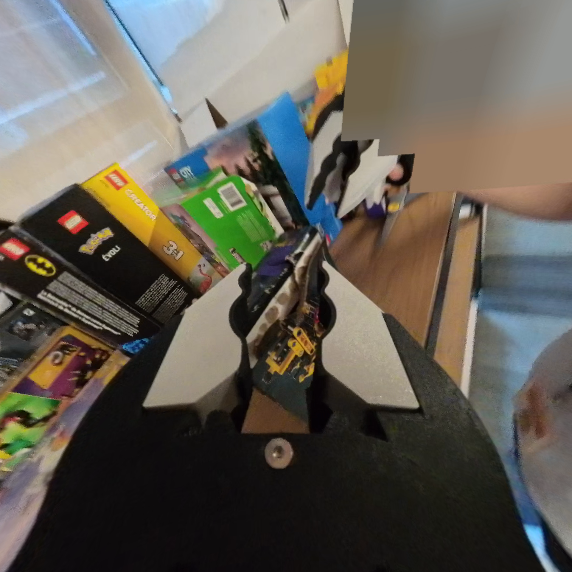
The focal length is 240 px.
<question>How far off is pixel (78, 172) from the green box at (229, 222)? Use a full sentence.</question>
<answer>The green box at (229, 222) and pixel (78, 172) sit about 43.5 centimetres from each other.</answer>
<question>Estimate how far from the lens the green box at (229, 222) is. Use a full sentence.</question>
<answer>By my estimate, the green box at (229, 222) is 33.1 centimetres from the camera.</answer>
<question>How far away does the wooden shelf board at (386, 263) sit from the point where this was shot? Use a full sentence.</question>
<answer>Along the camera's viewing axis, the wooden shelf board at (386, 263) is 33.0 centimetres out.</answer>
